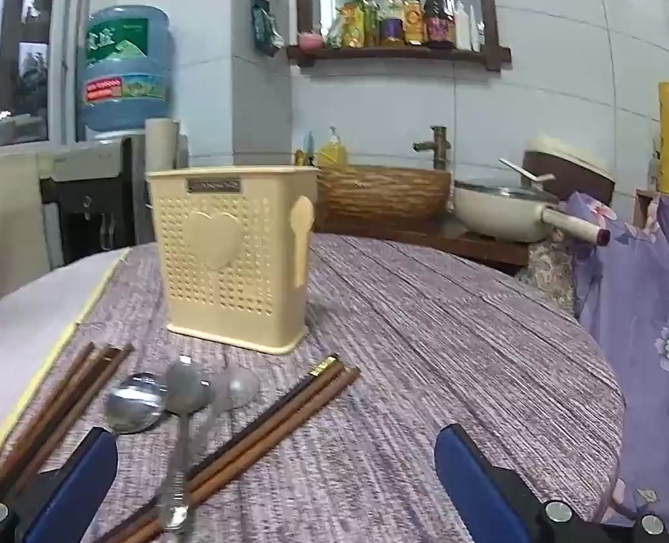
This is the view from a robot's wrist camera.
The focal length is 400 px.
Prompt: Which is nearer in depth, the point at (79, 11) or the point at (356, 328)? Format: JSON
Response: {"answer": "point at (356, 328)"}

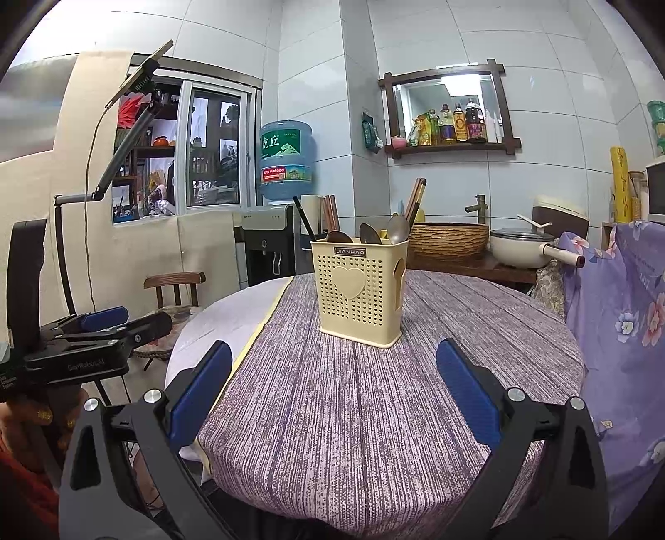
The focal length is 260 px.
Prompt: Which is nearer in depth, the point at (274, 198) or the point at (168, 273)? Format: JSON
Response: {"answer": "point at (168, 273)"}

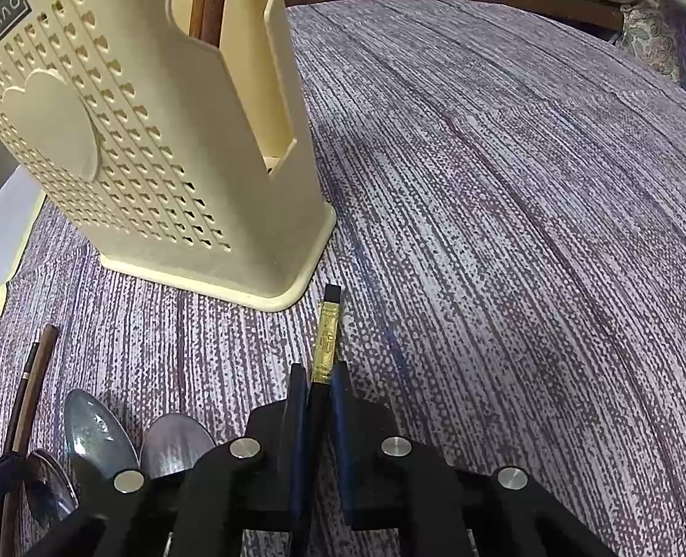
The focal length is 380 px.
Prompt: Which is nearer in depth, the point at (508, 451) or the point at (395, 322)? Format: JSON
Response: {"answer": "point at (508, 451)"}

